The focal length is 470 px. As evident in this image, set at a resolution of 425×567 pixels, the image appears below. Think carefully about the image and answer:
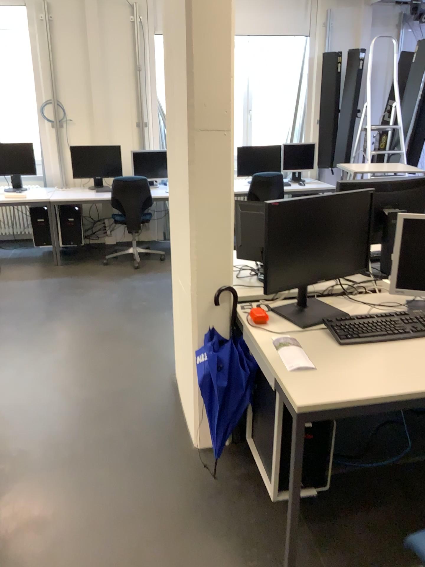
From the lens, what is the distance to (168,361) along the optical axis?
3119mm

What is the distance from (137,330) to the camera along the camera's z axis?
356 centimetres

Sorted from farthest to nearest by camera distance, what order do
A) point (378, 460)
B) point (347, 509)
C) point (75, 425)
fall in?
point (75, 425)
point (378, 460)
point (347, 509)

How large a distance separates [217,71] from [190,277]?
0.83 metres

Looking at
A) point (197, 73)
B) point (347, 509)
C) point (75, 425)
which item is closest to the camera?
point (197, 73)

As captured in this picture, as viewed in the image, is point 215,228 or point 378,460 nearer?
point 215,228

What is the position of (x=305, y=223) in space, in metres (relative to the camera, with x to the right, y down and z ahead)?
(0.37, -0.21, 1.87)

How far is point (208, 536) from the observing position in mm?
1828

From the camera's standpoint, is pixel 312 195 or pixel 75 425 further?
pixel 75 425

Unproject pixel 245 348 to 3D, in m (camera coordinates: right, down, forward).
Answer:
(0.15, 0.30, 2.04)

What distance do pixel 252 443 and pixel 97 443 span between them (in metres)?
0.80

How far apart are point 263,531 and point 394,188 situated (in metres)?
1.79

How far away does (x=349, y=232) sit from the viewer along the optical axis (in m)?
2.02

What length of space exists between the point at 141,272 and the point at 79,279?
0.61 meters

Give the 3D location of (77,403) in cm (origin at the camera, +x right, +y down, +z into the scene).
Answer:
(-76, 71, 267)

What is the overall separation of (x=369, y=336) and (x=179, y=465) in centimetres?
107

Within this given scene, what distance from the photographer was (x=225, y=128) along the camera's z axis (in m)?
1.87

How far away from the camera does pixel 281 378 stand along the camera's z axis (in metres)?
1.55

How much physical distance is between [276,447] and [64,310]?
2787 mm

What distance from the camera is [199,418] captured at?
238 centimetres

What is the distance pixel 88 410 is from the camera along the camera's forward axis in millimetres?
2611

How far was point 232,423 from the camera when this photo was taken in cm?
210

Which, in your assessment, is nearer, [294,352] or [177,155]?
[294,352]
